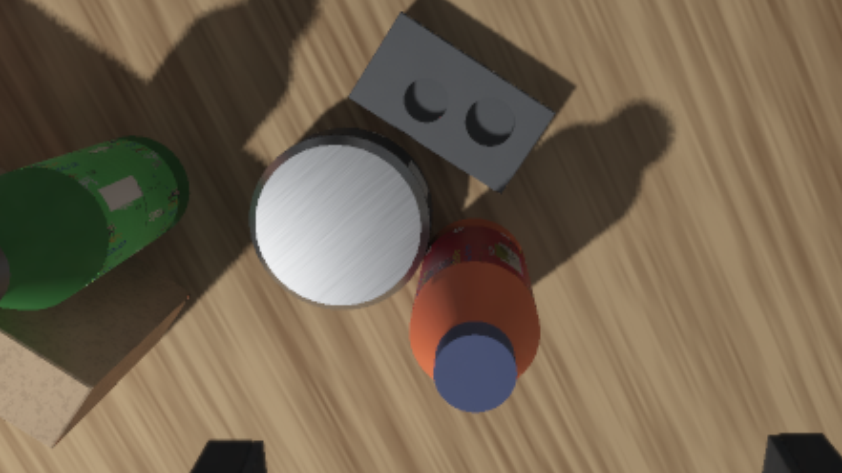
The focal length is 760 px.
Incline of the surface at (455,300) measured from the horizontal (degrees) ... 60 deg
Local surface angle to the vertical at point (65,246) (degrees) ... 25 deg
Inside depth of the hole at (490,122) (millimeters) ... 8 mm
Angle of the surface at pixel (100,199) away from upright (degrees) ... 0 deg
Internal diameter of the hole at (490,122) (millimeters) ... 23 mm
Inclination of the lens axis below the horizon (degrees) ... 74 deg
